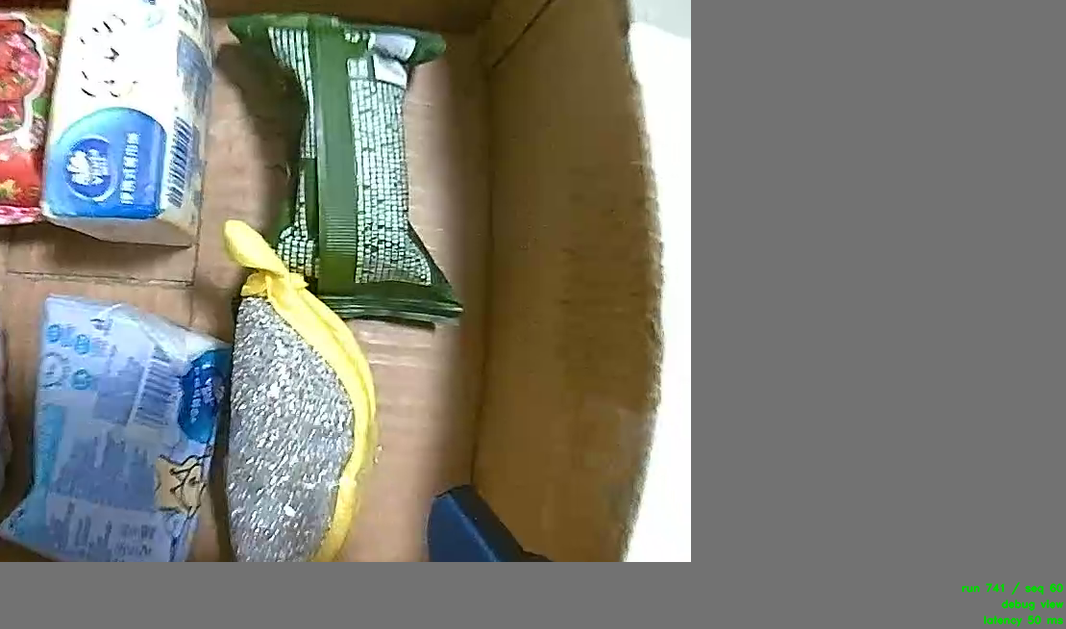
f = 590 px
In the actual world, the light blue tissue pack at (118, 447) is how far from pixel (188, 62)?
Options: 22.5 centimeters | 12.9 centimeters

12.9 centimeters

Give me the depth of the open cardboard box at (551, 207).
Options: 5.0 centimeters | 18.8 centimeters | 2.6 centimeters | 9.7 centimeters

18.8 centimeters

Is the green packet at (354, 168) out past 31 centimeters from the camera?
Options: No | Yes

No

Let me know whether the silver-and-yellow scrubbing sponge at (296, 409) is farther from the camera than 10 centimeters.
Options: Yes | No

Yes

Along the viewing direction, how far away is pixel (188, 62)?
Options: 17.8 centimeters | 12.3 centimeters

17.8 centimeters

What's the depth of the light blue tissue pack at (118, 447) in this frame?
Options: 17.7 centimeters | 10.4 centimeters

17.7 centimeters

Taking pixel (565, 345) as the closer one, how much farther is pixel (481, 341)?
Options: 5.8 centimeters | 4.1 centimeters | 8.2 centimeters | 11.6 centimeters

5.8 centimeters

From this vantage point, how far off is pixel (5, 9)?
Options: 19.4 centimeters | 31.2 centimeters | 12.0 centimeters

19.4 centimeters

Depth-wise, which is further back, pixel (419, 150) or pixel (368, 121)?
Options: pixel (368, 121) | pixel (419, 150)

pixel (419, 150)

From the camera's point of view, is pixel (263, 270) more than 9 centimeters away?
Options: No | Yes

Yes

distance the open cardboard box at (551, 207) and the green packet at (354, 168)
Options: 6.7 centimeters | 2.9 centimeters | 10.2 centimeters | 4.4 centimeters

6.7 centimeters

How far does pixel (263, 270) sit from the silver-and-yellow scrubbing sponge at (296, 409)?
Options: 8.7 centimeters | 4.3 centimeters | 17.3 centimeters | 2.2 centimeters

4.3 centimeters

